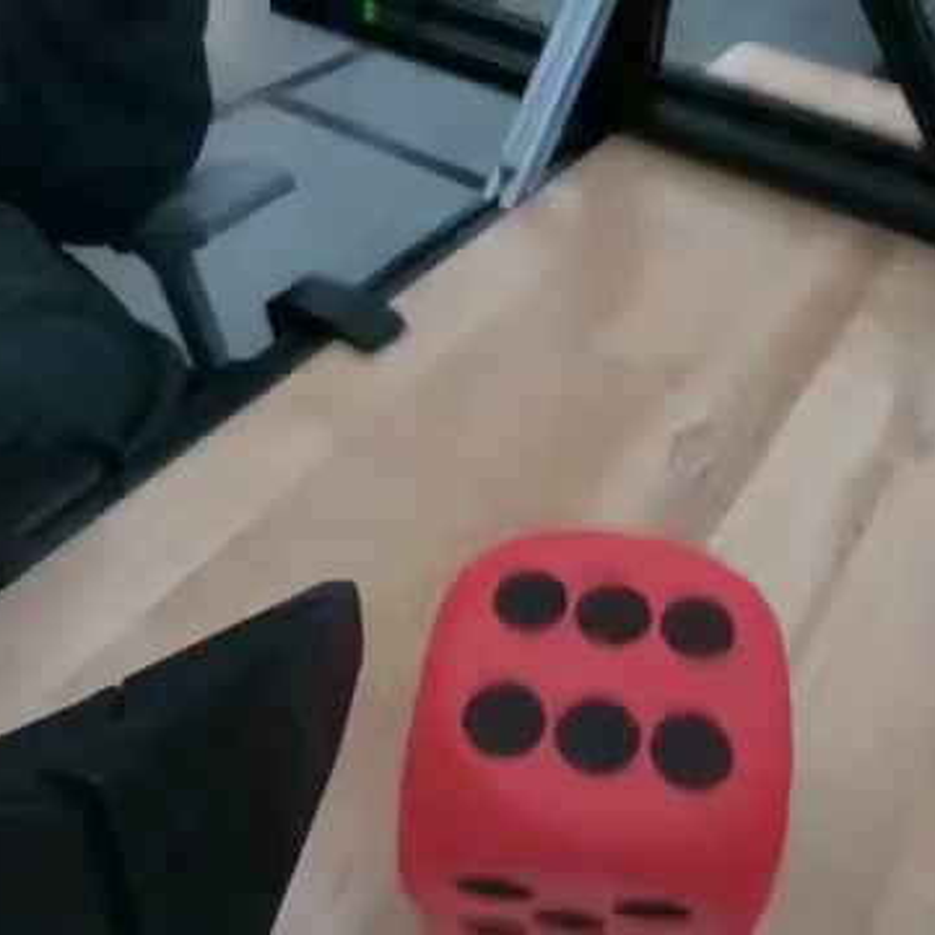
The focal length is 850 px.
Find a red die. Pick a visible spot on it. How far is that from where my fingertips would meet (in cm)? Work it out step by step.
Where the fingertips would meet: at (666, 617), depth ~ 10.9 cm
Red die: at (596, 770), depth ~ 16.2 cm
Forward = object depth - fingertip depth = 16.2 - 10.9 = 5.3 cm
Right of the fingertips ~ -0.8 cm
Down from the fingertips ~ 3.9 cm
Distance = sqrt(forward**2 + right**2 + down**2) = sqrt(5.3**2 + (-0.8)**2 + 3.9**2) = 6.6 cm
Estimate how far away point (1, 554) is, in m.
0.278
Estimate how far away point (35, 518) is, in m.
0.289
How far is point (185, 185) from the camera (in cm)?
46.4
